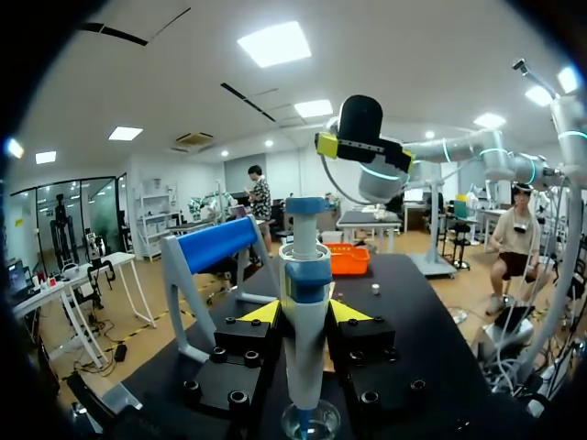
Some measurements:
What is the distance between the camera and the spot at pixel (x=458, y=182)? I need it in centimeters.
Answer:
It's roughly 454.1cm from the lens.
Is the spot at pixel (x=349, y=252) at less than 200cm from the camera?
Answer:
Yes
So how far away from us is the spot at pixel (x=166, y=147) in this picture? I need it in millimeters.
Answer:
About 3484mm.
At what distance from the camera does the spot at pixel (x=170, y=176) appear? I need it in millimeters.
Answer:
Estimated at 4222mm.
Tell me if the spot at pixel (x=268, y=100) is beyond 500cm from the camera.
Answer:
No
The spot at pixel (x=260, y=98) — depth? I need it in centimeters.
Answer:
Around 244.3cm.
